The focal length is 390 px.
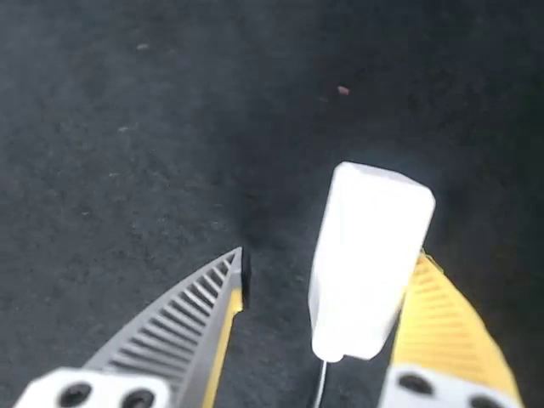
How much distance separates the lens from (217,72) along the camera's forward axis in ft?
0.41

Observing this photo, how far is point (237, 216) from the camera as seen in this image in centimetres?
13.4

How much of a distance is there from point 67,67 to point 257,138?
68 mm

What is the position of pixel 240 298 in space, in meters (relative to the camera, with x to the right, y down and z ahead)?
(-0.007, 0.029, 0.115)

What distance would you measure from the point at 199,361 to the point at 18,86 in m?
0.11

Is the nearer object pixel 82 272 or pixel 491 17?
pixel 491 17

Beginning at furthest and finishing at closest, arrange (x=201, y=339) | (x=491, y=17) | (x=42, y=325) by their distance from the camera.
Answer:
1. (x=42, y=325)
2. (x=491, y=17)
3. (x=201, y=339)

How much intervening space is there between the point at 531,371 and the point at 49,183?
0.18 m

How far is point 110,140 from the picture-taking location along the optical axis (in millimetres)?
134

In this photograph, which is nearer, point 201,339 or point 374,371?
point 201,339

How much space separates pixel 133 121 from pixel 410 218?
0.305ft

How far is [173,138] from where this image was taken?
0.428 feet

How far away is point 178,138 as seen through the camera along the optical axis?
130 mm

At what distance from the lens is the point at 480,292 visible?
12.9 cm

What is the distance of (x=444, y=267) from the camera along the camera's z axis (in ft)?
0.42

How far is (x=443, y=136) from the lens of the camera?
0.12 meters

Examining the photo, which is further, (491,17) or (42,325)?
(42,325)

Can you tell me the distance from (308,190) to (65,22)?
9.6cm

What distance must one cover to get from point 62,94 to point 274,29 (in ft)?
0.24

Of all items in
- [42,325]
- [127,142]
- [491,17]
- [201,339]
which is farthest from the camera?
[42,325]

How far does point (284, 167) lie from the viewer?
128mm

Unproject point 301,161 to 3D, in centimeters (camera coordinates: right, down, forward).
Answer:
(1.3, -1.3, 12.7)

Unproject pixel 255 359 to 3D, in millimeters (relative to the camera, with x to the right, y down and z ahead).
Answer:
(-3, 60, 146)
